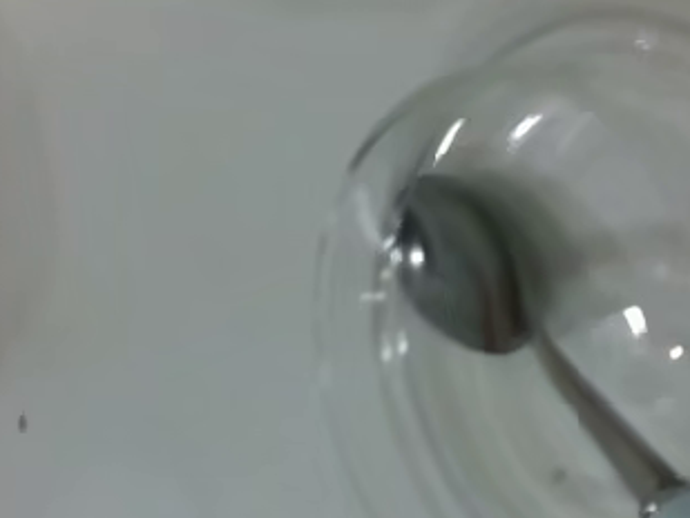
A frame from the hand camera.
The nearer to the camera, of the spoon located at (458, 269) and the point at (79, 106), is the spoon located at (458, 269).
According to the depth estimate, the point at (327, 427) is 10 in from the camera.
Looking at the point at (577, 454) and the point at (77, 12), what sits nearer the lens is the point at (577, 454).
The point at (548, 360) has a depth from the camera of 8 in.
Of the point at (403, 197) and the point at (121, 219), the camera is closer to the point at (403, 197).
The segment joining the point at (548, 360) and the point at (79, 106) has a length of 6 in.
